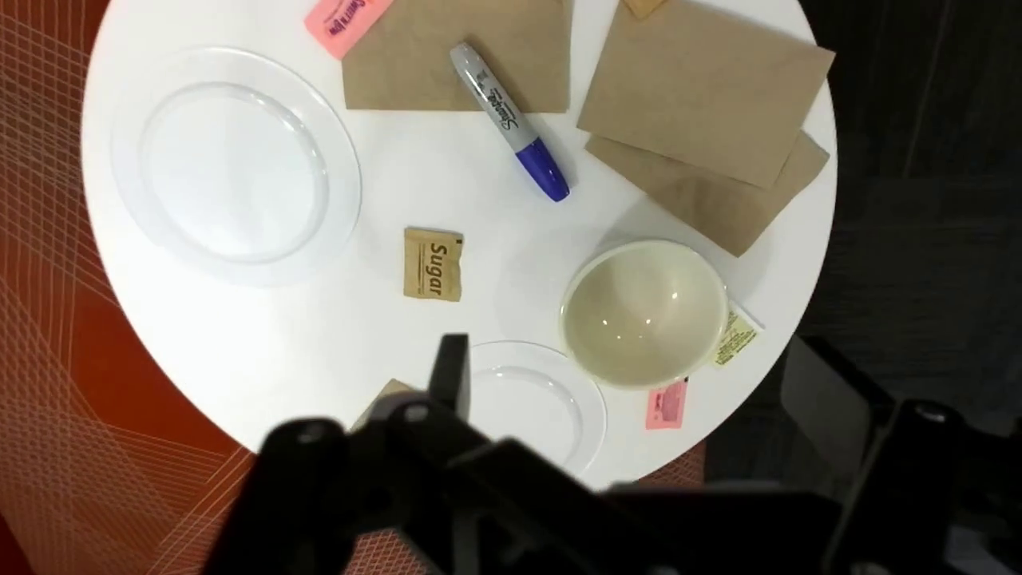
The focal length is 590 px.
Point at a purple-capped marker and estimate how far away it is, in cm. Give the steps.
Location: (511, 121)
Edges: (457, 45), (563, 198)
Size in pixels = sqrt((563 - 457)^2 + (198 - 45)^2) = 186 px
True size: about 13.7 cm
Distance from the camera = focal length * true size / size in pixels = 590 * 13.7 / 186 = 43.5 cm
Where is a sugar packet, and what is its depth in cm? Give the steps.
Location: (433, 264)
Edges: (431, 299), (433, 230)
Size in pixels = sqrt((433 - 431)^2 + (299 - 230)^2) = 69 px
True size: about 6.1 cm
Distance from the camera = focal length * true size / size in pixels = 590 * 6.1 / 69 = 52.2 cm
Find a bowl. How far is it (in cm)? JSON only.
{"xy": [645, 315], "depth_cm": 51.5}
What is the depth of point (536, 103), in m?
0.442
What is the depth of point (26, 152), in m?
0.723
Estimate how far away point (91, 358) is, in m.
0.857
